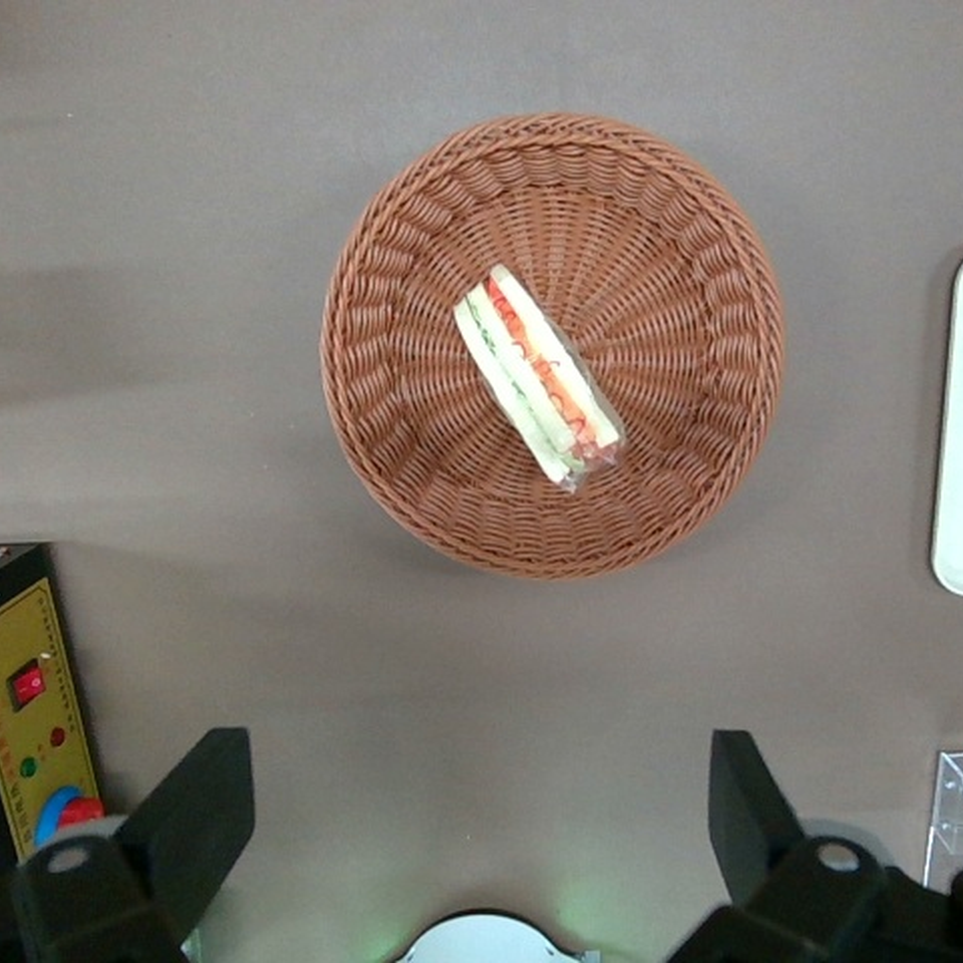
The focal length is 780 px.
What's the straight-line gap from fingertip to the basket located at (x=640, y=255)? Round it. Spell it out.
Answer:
forty-one centimetres
